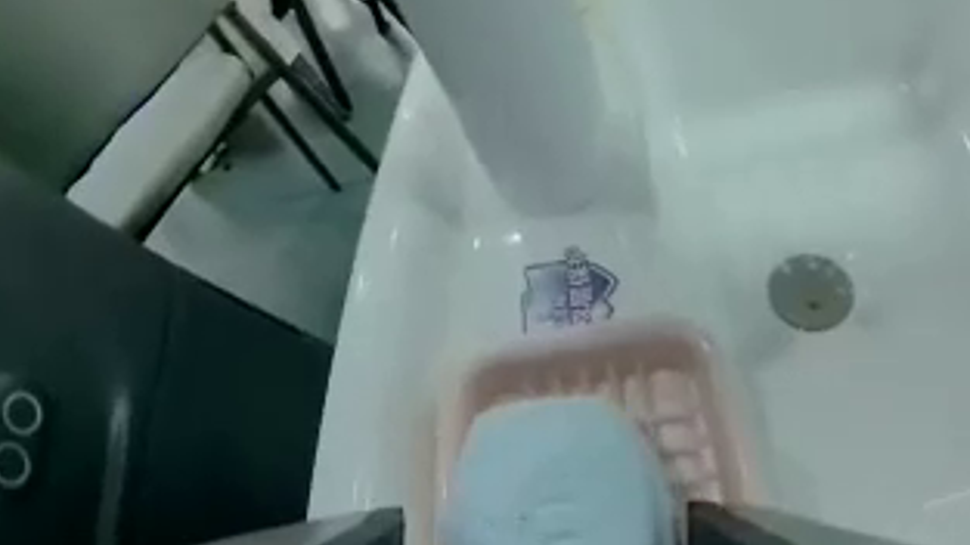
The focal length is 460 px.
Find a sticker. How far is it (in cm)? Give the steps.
Pixel: (568, 292)
Opposite edges: (525, 290), (618, 282)
Span in pixels = sqrt((618 - 525)^2 + (290 - 282)^2) = 93 px
Real span: about 3.4 cm
Distance from the camera = focal length * real span / span in pixels = 460 * 3.4 / 93 = 16.8 cm
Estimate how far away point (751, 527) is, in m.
0.07
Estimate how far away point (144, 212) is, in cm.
51.5
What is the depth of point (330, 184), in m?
1.07
